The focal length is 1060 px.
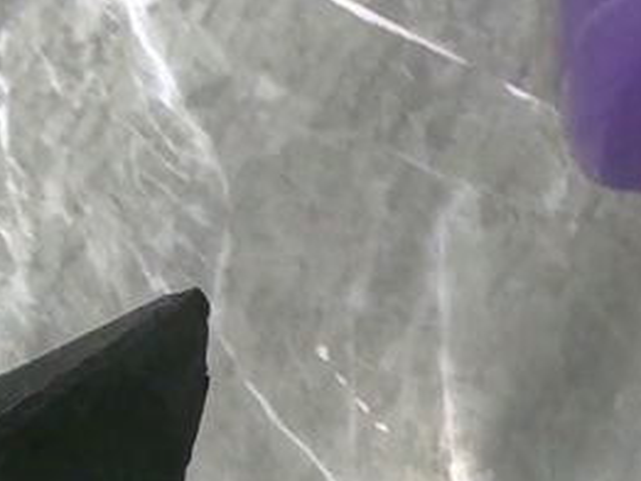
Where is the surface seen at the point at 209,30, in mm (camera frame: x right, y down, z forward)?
(-35, -70, 364)

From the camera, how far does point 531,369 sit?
0.316m

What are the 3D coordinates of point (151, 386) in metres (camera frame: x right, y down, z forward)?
(-0.020, 0.018, 0.136)

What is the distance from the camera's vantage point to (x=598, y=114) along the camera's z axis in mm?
271

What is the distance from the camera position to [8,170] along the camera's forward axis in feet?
1.226

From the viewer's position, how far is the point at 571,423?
310mm

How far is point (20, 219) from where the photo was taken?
1.210ft

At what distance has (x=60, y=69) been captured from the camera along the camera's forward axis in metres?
0.375

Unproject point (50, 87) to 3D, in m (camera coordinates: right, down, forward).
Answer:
(-0.086, -0.051, 0.375)

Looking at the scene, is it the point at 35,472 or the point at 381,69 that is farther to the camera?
the point at 381,69

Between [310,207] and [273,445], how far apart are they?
7.4 centimetres

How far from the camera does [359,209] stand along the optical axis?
33.9cm

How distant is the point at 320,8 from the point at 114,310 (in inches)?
4.59

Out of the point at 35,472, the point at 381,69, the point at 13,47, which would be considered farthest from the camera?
the point at 13,47

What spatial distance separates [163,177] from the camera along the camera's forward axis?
1.177ft

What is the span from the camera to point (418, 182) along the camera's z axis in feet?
1.100

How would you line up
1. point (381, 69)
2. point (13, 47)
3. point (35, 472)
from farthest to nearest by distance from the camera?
point (13, 47), point (381, 69), point (35, 472)

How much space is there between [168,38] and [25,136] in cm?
5.6

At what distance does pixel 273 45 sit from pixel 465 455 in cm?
14.6

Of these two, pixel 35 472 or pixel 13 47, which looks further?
pixel 13 47

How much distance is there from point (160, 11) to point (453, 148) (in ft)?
0.363

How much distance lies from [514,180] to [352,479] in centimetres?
10.3
